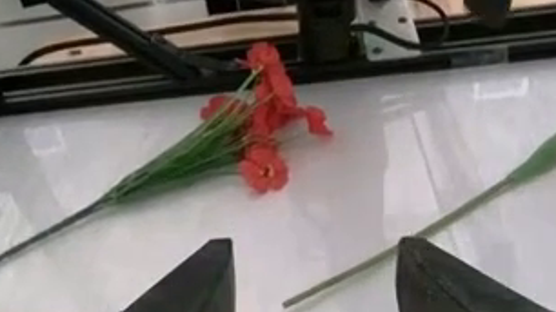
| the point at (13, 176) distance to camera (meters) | 0.519 |
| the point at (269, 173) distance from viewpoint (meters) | 0.460 |
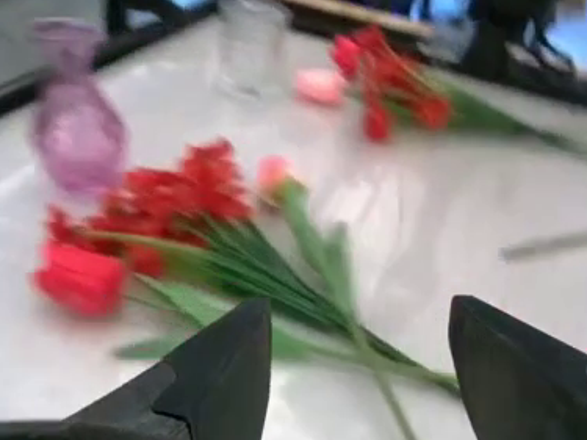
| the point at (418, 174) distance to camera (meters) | 0.438 |
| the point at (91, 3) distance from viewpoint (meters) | 3.091 |
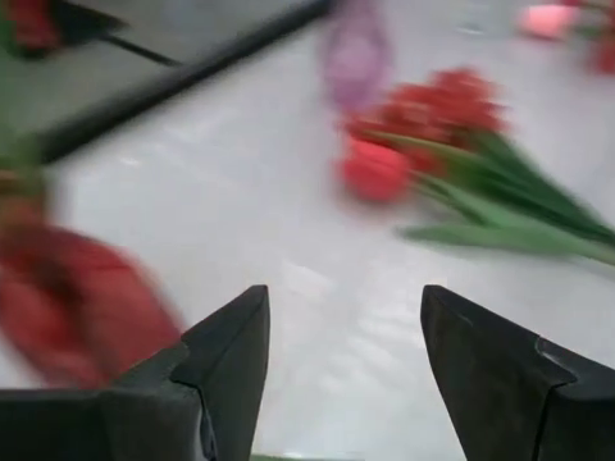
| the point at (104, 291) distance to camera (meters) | 0.150 |
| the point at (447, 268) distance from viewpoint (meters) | 0.243 |
